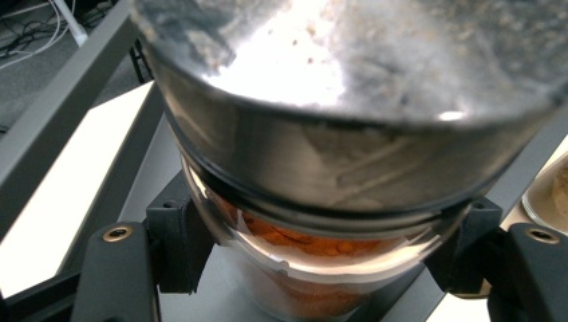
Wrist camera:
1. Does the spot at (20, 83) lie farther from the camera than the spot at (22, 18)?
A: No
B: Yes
A: No
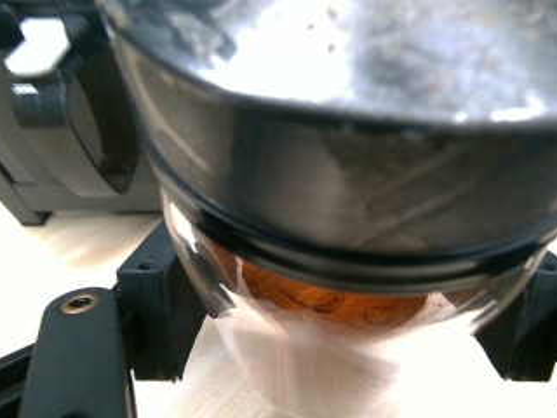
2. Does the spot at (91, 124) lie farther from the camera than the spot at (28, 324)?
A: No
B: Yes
A: No
